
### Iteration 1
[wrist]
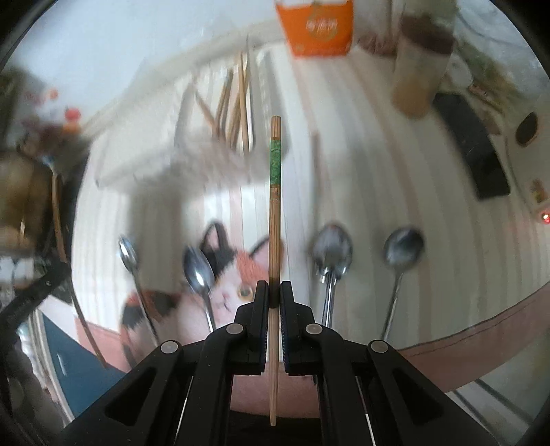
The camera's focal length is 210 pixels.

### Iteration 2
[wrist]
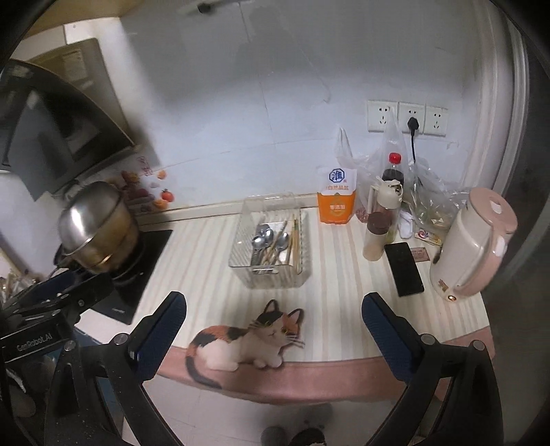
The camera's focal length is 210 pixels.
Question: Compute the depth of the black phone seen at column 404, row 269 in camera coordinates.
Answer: ~0.460m.

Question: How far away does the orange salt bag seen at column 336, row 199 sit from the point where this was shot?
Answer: ~0.570m.

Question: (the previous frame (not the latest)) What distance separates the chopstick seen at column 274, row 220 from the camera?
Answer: ~0.132m.

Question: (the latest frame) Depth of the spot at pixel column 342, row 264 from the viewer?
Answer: ~0.523m.

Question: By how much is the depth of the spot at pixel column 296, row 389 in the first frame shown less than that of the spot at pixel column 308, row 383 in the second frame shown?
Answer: 0.159m.

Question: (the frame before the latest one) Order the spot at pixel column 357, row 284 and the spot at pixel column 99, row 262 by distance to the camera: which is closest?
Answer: The spot at pixel column 357, row 284.

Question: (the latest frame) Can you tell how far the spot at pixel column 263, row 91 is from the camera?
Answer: ~0.447m.

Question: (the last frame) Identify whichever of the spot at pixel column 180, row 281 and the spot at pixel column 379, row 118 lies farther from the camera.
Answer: The spot at pixel column 180, row 281.

